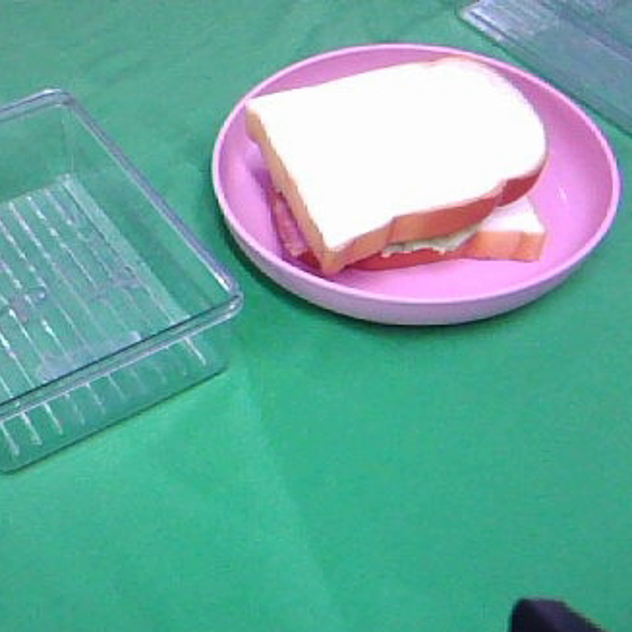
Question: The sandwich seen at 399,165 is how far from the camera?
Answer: About 47.4 centimeters.

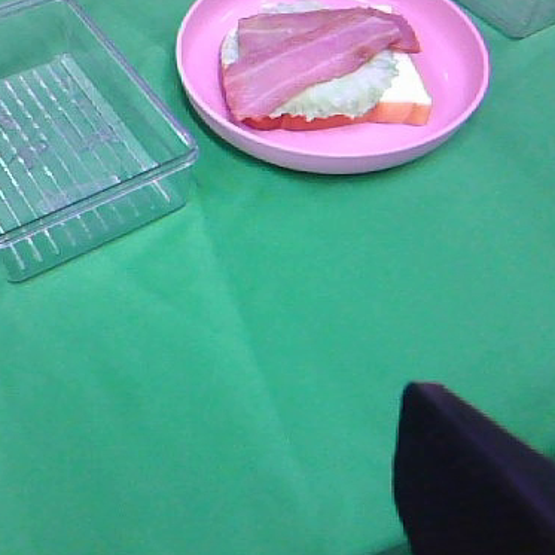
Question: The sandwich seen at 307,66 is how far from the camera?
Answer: About 49.0 centimeters.

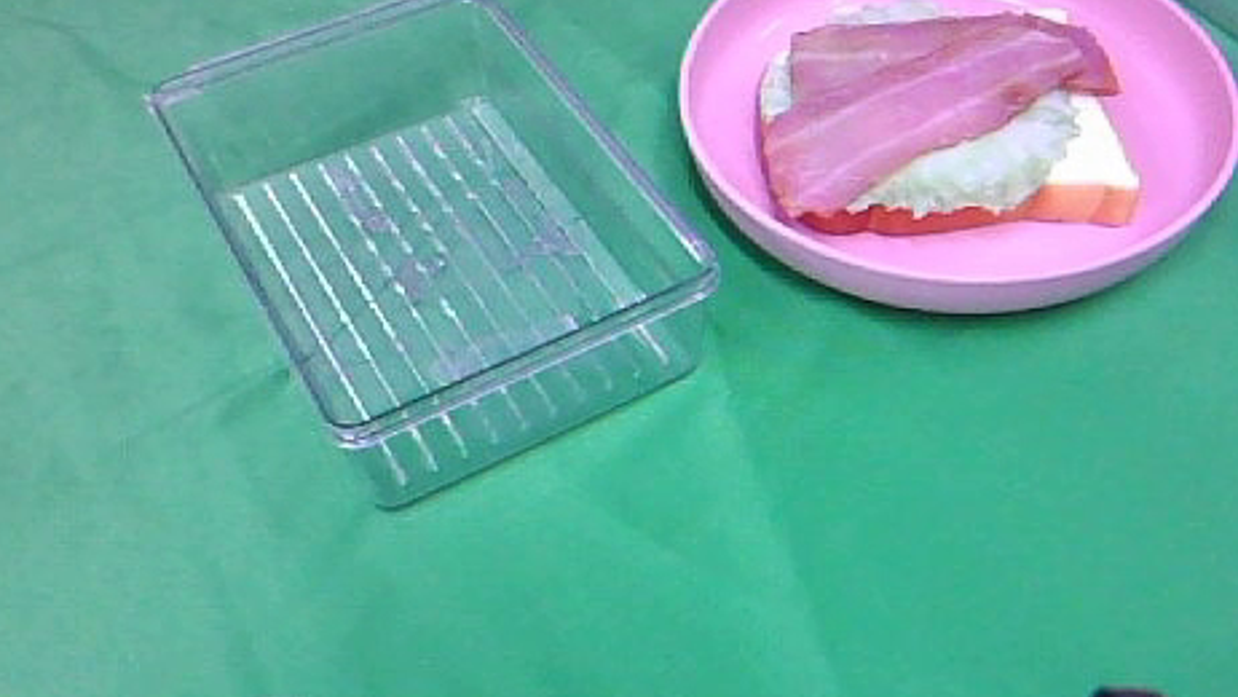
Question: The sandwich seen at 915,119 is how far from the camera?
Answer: About 49.1 centimeters.

